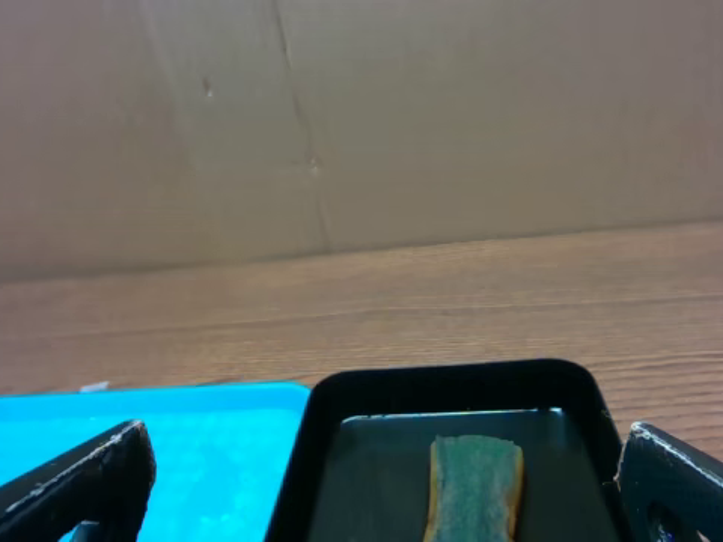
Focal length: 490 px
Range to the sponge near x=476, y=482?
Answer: Roughly 26.8 cm.
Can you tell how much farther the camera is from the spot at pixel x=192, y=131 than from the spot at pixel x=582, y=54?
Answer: Roughly 10.0 cm.
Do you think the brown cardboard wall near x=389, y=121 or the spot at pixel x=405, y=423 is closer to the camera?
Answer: The spot at pixel x=405, y=423.
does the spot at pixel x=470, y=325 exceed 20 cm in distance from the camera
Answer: Yes.
